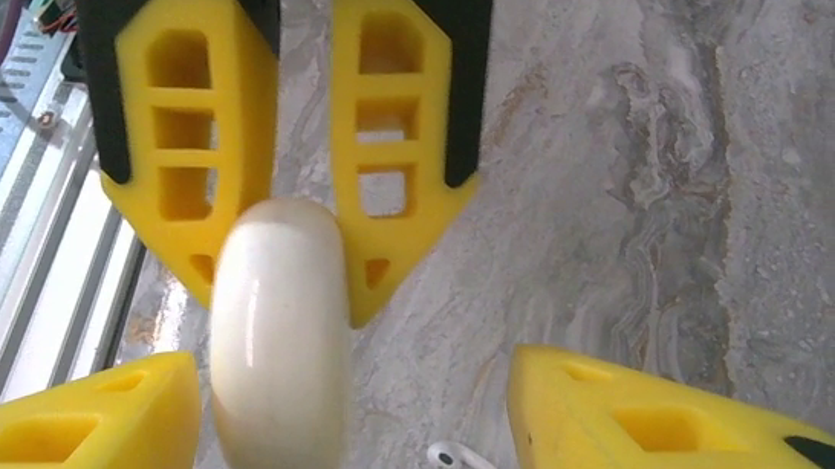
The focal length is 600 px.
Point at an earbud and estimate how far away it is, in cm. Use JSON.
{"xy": [461, 459], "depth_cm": 26.8}
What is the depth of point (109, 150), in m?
0.10
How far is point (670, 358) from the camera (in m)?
0.29
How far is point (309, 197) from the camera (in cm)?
33.9
